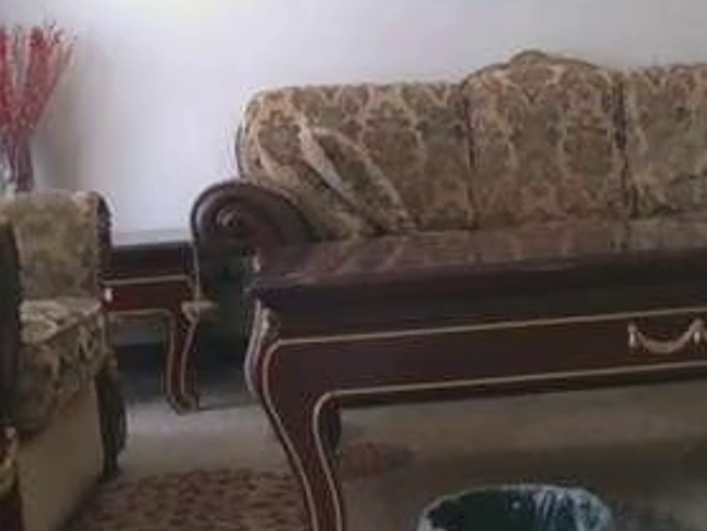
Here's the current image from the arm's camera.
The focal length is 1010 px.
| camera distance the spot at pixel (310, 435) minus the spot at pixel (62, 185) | -6ft |
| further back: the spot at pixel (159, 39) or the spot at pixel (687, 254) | the spot at pixel (159, 39) |
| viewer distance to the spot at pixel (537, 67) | 11ft |
